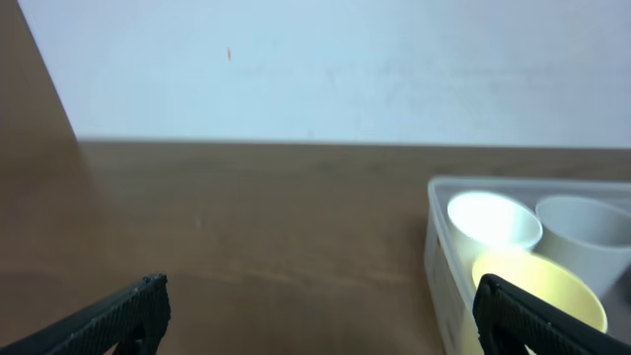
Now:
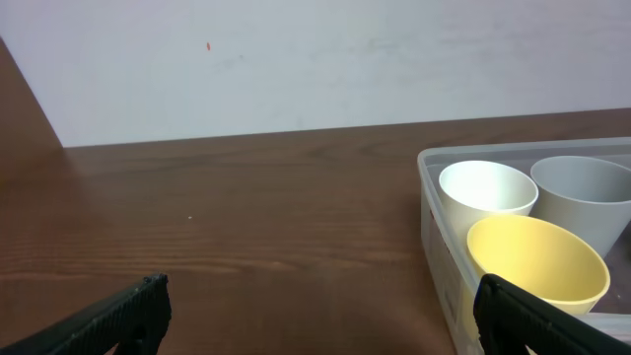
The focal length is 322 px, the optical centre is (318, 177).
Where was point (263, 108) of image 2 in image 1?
[276, 119]
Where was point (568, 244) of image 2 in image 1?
[569, 284]
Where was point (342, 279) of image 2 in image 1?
[344, 297]
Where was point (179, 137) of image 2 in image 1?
[191, 139]
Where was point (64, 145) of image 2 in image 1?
[77, 135]
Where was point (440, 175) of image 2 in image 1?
[448, 203]
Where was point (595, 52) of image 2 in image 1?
[602, 95]
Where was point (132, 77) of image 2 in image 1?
[151, 76]
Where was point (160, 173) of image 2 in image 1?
[169, 173]
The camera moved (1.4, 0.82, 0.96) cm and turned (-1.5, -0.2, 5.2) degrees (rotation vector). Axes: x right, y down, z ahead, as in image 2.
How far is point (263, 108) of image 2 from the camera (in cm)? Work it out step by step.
In image 1: (276, 119)
Lens distortion: small
With the camera's turn undone = (276, 119) rotated by (1.5, 0.2, -5.2) degrees = (271, 114)
Shift in x = 271 − 263 = 8 px, too small to triangulate
Depth by eye ≈ 59.2 cm
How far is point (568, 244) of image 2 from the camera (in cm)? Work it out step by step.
In image 1: (569, 284)
Lens distortion: small
With the camera's turn undone = (569, 284) rotated by (1.5, 0.2, -5.2) degrees = (577, 252)
Shift in x = 577 − 568 = 9 px, too small to triangulate
Depth by eye ≈ 21.0 cm
